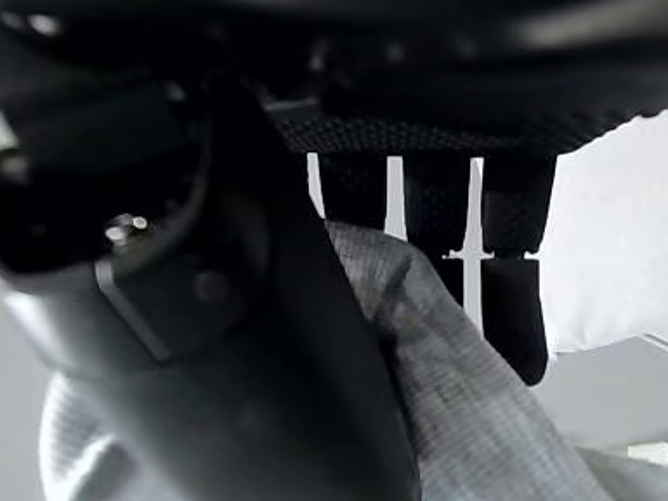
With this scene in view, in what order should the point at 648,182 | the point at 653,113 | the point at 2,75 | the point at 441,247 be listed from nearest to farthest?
the point at 2,75
the point at 653,113
the point at 441,247
the point at 648,182

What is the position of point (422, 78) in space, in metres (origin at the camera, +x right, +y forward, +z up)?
(0.011, 0.066, 0.021)

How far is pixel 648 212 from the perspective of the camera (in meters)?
0.409

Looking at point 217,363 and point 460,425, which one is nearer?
point 217,363

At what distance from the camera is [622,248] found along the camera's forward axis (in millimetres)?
414

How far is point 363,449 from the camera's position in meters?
0.072

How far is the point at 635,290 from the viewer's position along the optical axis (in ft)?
1.298

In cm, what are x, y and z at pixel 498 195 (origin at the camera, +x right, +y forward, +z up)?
(4.0, 12.6, 1.4)

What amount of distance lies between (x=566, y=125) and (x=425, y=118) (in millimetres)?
21

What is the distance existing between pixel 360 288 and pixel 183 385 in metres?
0.045

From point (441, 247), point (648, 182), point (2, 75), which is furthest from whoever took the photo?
point (648, 182)

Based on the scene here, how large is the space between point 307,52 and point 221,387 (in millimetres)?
39

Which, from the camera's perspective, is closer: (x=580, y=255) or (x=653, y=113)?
(x=653, y=113)

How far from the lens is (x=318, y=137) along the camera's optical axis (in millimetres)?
84

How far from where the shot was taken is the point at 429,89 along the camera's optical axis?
0.222 ft

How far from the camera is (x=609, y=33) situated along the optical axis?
0.060m

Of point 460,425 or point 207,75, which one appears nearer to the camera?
point 207,75

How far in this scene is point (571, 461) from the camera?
84 millimetres

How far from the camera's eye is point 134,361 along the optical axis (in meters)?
0.059

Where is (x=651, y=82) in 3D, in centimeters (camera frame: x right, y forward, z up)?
(4.1, 6.6, 2.2)

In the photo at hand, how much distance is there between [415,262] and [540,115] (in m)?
0.041

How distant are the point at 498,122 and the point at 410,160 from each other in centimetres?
4.3

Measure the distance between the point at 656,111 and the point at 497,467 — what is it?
0.202 feet
